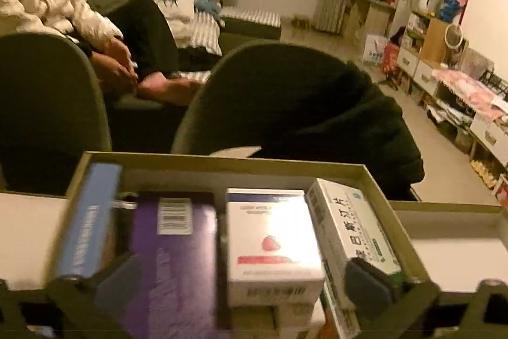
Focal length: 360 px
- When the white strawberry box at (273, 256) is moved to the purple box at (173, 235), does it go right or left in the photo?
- left
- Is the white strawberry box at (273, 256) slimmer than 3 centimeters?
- nope
